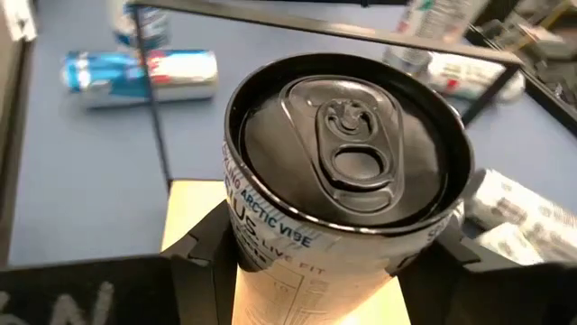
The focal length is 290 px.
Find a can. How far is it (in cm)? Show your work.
Pixel: (349, 159)
Endpoints: (227, 194), (467, 180)
Span in pixels = √((467 - 227)² + (194 - 180)²) = 240 px
Actual span ≈ 5.7 cm
Distance = focal length · actual span / span in pixels = 290 · 5.7 / 240 = 6.9 cm
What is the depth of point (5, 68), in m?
0.298
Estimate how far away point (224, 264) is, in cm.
7.3
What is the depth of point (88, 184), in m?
0.247
